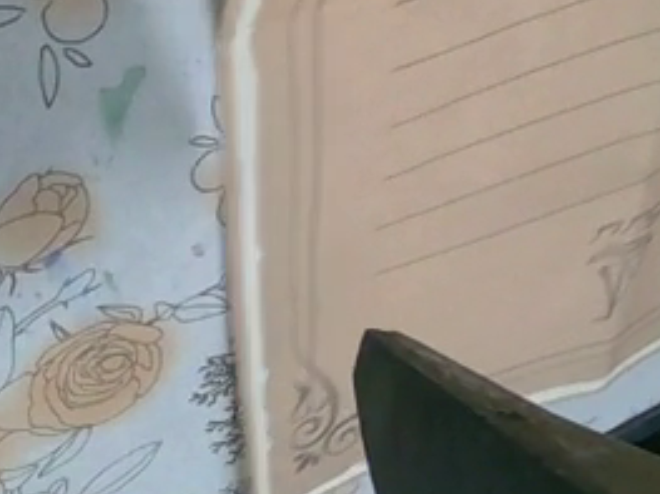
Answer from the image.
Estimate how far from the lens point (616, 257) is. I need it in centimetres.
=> 26.5
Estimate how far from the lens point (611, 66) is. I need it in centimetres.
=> 22.1
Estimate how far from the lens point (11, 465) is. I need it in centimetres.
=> 19.5
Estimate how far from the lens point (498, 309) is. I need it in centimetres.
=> 25.2
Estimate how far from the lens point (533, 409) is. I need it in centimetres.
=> 12.0
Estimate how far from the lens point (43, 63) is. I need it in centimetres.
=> 14.8
